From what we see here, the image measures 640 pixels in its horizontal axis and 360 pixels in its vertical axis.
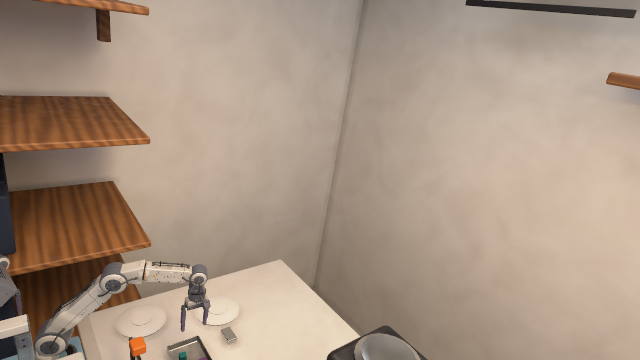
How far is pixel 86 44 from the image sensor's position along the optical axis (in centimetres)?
200.1

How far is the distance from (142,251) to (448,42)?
239.8 centimetres

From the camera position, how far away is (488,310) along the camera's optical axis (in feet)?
8.018

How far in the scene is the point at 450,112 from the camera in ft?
8.168

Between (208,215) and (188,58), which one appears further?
(208,215)

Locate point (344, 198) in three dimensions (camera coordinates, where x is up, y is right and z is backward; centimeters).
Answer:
(-15.9, 21.1, -338.7)

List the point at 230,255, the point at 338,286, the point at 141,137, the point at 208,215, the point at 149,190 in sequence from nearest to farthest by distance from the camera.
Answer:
the point at 141,137
the point at 149,190
the point at 208,215
the point at 230,255
the point at 338,286

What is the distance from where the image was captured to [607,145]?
1859mm

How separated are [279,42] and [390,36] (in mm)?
791

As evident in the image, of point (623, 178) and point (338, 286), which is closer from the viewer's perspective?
point (623, 178)

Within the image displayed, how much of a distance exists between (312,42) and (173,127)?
1.146 m

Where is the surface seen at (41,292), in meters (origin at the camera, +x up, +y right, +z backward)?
(-0.580, -1.436, -2.028)

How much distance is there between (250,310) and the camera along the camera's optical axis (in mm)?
2129

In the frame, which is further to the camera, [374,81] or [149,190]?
[374,81]

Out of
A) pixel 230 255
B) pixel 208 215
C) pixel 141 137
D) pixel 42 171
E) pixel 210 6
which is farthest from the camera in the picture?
pixel 230 255

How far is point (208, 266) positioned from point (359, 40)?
2.090 m

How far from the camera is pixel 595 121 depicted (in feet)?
6.187

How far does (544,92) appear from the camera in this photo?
80.59 inches

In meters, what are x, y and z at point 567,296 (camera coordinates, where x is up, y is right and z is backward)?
(-0.615, 1.306, -2.076)

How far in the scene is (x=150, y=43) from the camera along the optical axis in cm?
217.9

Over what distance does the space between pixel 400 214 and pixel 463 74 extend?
1.074 metres

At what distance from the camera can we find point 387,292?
3114mm

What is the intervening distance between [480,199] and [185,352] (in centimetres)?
182.7
